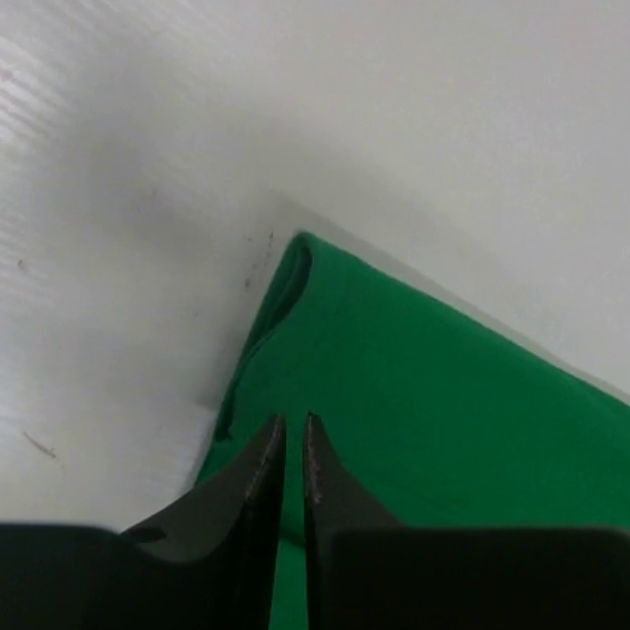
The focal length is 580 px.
How far off are the gripper fingertips from the green cloth @ (452, 421)? Don't use digits.
=> four inches
